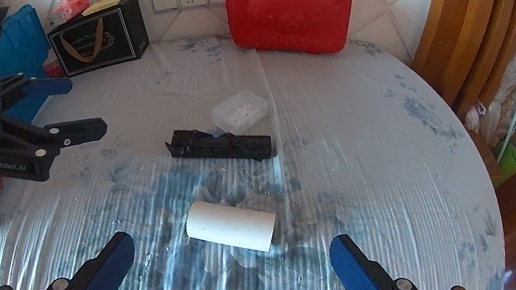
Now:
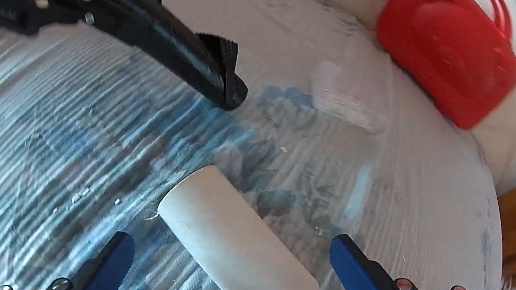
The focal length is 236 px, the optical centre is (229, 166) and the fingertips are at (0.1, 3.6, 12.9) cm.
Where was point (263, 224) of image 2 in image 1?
[237, 208]
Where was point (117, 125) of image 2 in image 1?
[138, 217]
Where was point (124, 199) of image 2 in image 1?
[169, 245]
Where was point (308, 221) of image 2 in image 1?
[258, 193]
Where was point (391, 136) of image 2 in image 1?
[280, 109]
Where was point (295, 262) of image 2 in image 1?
[264, 213]
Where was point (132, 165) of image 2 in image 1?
[161, 229]
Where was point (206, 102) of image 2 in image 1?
[171, 175]
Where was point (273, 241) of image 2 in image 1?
[247, 211]
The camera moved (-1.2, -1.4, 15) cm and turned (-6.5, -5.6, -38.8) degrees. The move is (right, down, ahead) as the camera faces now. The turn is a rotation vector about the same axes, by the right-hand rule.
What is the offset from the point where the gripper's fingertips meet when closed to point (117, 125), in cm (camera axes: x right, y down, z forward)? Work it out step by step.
Match in image 1: (138, 217)
Lens distortion: large, but it has little effect on this depth
Corrected for the turn = (138, 217) rotated by (6.5, 5.6, 38.8) degrees = (160, 132)
Parallax in x = 160 - 117 = 43 px
Pixels from centre = 160 - 229 = -69 px
Depth = (focal length × move right - pixels from centre × move ahead) / parallax = (236 × (-1.2) - (-69) × 15) / 43 = (-283.2 - (-1035)) / 43 = 751.8 / 43 = 17.5 cm
Right of the camera ≈ -9.1 cm
Down from the camera ≈ -3.3 cm
Offset = (right, down, depth) - fingertips = (-9.1, -3.3, 17.5) - (0.1, 3.6, 12.9) = (-9.2, -6.9, 4.6) cm
Between the fingers? no
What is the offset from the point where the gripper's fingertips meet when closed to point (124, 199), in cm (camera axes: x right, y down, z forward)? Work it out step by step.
Match in image 1: (169, 245)
Lens distortion: small
Corrected for the turn = (169, 245) rotated by (6.5, 5.6, 38.8) degrees = (167, 172)
Parallax in x = 167 - 124 = 43 px
Pixels from centre = 167 - 229 = -62 px
Depth = (focal length × move right - pixels from centre × move ahead) / parallax = (236 × (-1.2) - (-62) × 15) / 43 = (-283.2 - (-930)) / 43 = 646.8 / 43 = 15.0 cm
Right of the camera ≈ -7.3 cm
Down from the camera ≈ 2.2 cm
Offset = (right, down, depth) - fingertips = (-7.3, 2.2, 15.0) - (0.1, 3.6, 12.9) = (-7.4, -1.4, 2.1) cm
Between the fingers? no
